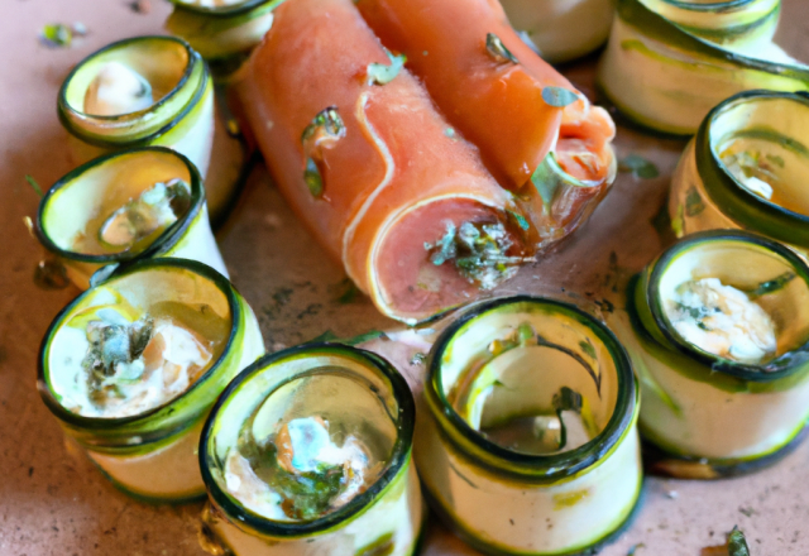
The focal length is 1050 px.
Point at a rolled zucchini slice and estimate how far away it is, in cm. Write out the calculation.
Pixel: (147, 370)
Edges: (109, 477), (187, 262)
Apparent span = sqrt((187 - 109)**2 + (477 - 262)**2) = 229 px
Real span ~ 3.8 cm
Distance from the camera = focal length * real span / apparent span = 1050 * 3.8 / 229 = 17.4 cm
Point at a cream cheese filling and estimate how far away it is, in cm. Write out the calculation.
Pixel: (298, 471)
Edges: (224, 478), (382, 465)
Apparent span = sqrt((382 - 224)**2 + (478 - 465)**2) = 159 px
Real span ~ 2.5 cm
Distance from the camera = focal length * real span / apparent span = 1050 * 2.5 / 159 = 16.5 cm
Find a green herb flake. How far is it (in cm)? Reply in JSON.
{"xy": [771, 284], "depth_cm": 17.4}
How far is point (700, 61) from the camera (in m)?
0.208
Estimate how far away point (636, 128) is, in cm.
22.7
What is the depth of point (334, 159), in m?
0.196
